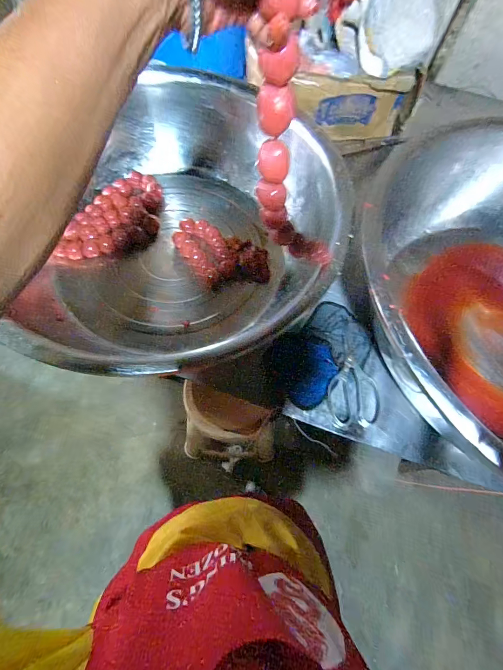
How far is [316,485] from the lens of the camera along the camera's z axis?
123.0 centimetres

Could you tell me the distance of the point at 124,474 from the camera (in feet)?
3.930

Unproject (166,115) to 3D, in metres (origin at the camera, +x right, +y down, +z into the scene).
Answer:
(-0.187, -0.481, 0.703)

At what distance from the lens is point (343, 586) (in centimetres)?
110.7

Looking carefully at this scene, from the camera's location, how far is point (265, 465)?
4.034 ft

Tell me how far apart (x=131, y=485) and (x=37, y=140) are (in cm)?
126.3

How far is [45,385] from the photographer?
4.240 ft

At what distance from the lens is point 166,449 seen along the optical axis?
123.8cm

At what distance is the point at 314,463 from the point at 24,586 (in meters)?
1.025

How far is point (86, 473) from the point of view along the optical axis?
1.189 meters

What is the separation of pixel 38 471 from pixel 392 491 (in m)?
1.313

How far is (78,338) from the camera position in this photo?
0.566 meters

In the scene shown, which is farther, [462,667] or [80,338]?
[462,667]

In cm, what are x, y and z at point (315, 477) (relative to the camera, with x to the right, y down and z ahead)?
(24.6, 54.9, 123.7)

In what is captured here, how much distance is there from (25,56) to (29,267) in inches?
4.00

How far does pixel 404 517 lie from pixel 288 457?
468mm

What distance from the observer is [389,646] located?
40.42 inches

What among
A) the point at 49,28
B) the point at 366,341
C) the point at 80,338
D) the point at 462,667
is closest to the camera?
the point at 49,28

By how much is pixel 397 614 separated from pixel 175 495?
849 mm

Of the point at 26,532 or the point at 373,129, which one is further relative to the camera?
the point at 26,532

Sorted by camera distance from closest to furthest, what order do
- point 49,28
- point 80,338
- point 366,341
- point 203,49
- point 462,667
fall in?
1. point 49,28
2. point 80,338
3. point 366,341
4. point 203,49
5. point 462,667

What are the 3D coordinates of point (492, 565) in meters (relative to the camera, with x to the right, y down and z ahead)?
(0.812, 0.776, 1.082)

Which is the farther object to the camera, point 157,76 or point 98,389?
point 98,389
